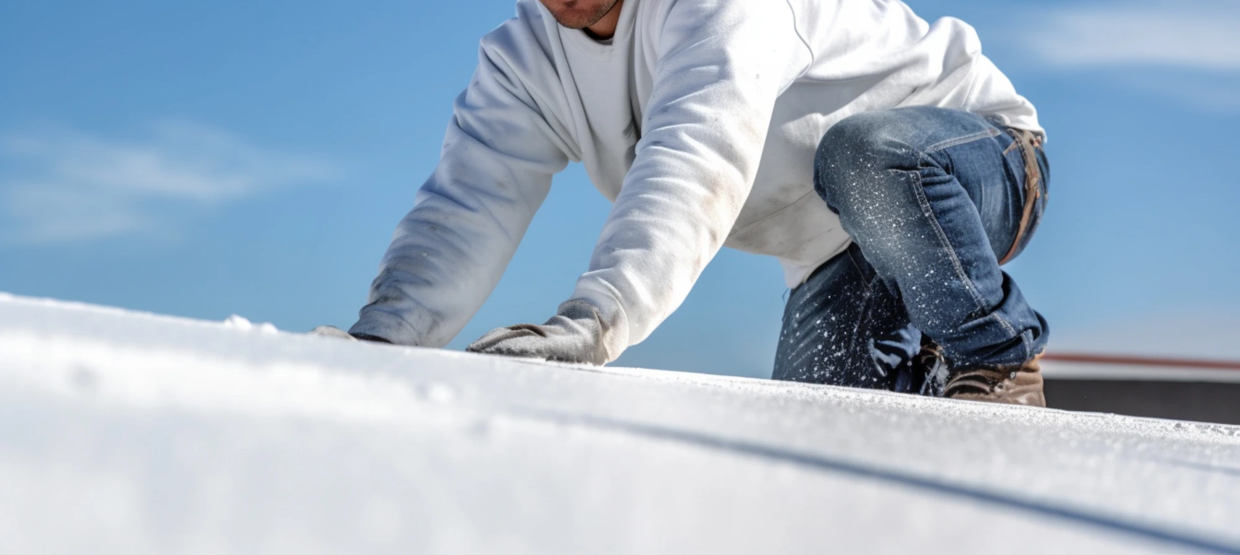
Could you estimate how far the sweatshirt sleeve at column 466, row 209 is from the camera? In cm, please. ~222.1 centimetres
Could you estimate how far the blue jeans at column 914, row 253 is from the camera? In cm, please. ~227.7 centimetres
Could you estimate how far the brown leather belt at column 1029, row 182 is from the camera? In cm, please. ~249.2 centimetres
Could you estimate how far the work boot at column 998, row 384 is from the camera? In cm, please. ~230.4 centimetres
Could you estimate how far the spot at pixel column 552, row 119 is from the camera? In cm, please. ~235.9 centimetres
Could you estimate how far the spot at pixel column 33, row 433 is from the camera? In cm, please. ~87.7 centimetres
